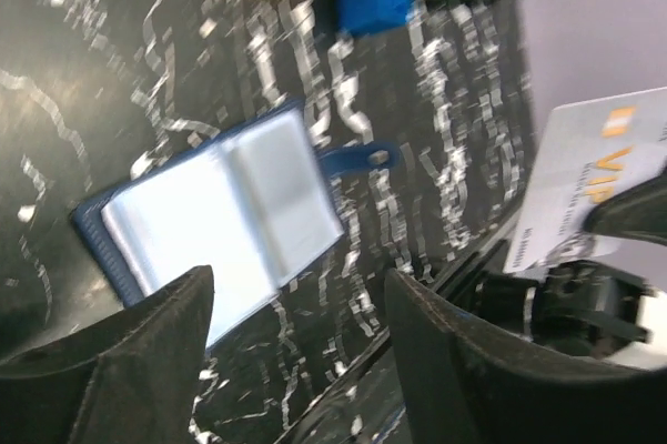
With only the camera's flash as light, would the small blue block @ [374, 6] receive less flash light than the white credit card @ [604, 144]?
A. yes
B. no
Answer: A. yes
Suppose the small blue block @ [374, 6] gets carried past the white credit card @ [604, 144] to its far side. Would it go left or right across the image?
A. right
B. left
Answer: A. right
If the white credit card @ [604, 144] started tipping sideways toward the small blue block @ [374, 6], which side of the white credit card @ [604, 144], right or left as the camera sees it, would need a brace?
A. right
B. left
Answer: B. left
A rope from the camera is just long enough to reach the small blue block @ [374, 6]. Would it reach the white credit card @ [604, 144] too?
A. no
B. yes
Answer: B. yes
